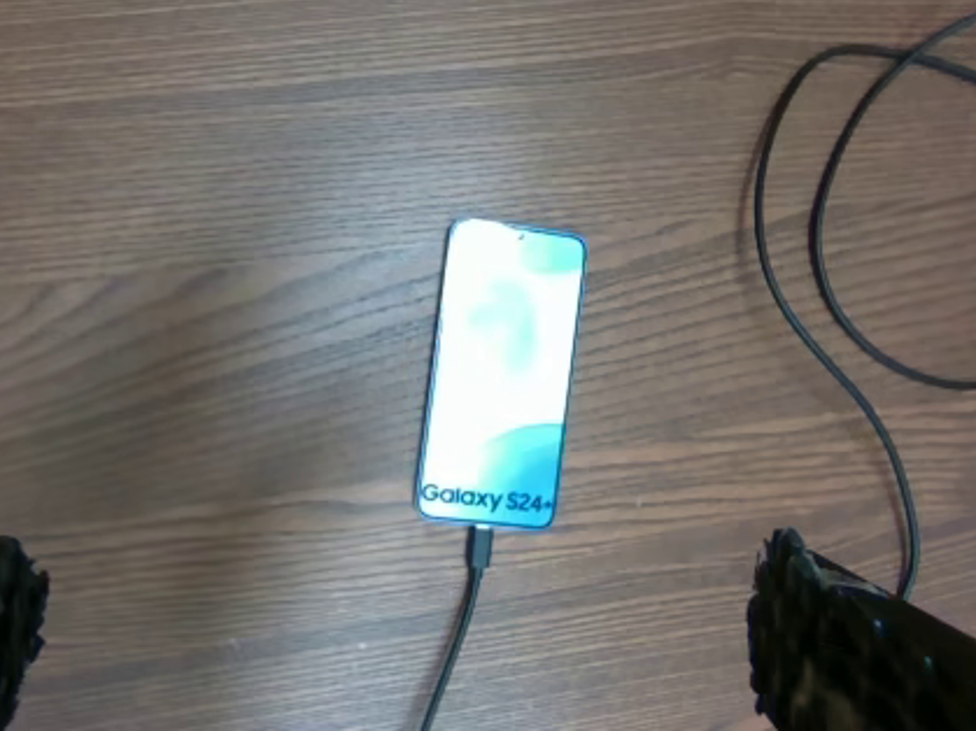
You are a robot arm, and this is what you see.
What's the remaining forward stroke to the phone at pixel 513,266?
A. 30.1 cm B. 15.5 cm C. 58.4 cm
A.
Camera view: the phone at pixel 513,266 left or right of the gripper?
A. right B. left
A.
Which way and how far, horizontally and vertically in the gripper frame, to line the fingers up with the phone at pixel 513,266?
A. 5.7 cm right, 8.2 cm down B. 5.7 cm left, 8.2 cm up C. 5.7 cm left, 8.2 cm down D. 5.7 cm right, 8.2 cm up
A.
